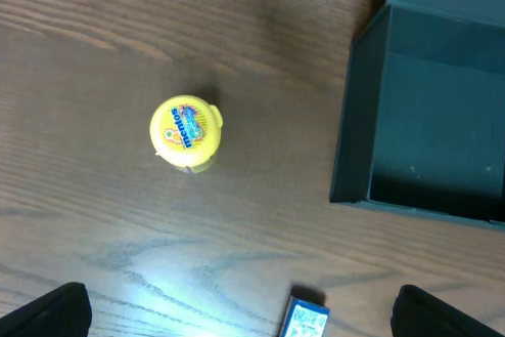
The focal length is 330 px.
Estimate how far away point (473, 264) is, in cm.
36.5
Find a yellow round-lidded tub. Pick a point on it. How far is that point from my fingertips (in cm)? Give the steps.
Where the fingertips would meet: pixel (234, 302), depth ~ 9.5 cm
Yellow round-lidded tub: pixel (187, 119), depth ~ 25.9 cm
Forward = object depth - fingertip depth = 25.9 - 9.5 = 16.4 cm
Right of the fingertips ~ -3.8 cm
Down from the fingertips ~ -8.4 cm
Total distance = sqrt(forward**2 + right**2 + down**2) = sqrt(16.4**2 + (-3.8)**2 + (-8.4)**2) = 18.8 cm
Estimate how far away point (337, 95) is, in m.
0.366
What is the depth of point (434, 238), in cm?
36.4
